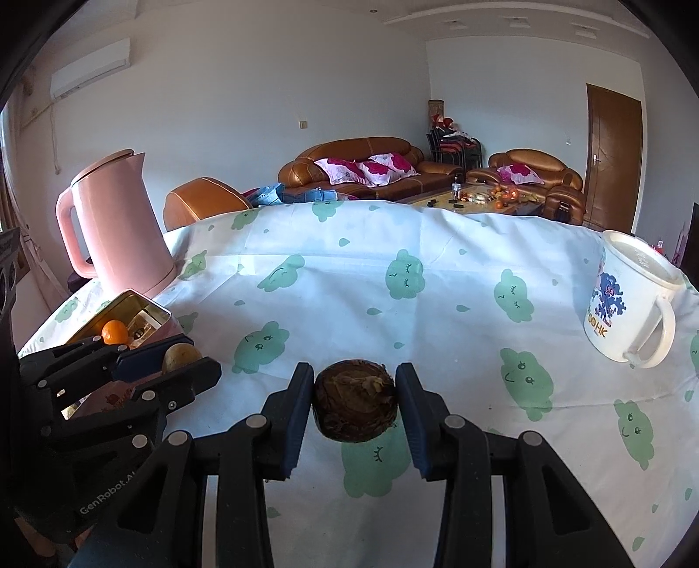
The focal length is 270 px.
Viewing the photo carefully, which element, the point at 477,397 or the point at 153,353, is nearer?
the point at 153,353

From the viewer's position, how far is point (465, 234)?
0.282 meters

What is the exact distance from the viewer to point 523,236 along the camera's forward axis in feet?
0.850

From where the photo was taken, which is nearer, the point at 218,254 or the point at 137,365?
the point at 137,365

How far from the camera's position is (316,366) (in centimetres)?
20.3

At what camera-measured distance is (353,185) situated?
2.129m

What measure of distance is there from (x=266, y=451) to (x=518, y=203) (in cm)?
210.3

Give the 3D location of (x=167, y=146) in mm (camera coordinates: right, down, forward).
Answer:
(-1598, -1329, 1607)

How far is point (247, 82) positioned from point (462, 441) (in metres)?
2.939

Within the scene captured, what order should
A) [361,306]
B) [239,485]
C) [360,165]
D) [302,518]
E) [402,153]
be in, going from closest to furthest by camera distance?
1. [239,485]
2. [302,518]
3. [361,306]
4. [360,165]
5. [402,153]

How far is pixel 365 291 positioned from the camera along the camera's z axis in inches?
10.98

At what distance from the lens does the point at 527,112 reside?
244.7 centimetres

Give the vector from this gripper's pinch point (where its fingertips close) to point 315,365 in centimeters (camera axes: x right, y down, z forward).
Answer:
(-3.0, 1.3, 7.4)

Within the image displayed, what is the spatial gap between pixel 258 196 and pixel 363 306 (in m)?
1.316

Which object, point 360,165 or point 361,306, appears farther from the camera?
point 360,165

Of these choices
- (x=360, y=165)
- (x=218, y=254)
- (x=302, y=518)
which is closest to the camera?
(x=302, y=518)

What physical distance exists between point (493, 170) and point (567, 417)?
11.606ft

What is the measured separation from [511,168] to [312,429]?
137.80 inches

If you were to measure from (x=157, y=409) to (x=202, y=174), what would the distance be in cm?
255.4

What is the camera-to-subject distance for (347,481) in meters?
0.127

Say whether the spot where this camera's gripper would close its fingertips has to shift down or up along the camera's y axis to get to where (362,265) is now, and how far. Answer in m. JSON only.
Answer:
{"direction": "up", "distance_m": 0.077}

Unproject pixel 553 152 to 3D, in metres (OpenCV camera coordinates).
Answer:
(2.769, -2.047, 2.493)

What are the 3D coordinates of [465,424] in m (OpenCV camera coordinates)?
(0.036, 0.040, 0.074)

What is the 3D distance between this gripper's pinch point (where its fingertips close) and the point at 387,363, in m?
0.074

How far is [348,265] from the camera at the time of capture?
0.313m

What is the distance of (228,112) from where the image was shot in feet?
6.019

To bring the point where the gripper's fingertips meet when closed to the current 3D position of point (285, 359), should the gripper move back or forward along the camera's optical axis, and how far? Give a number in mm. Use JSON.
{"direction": "forward", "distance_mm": 80}
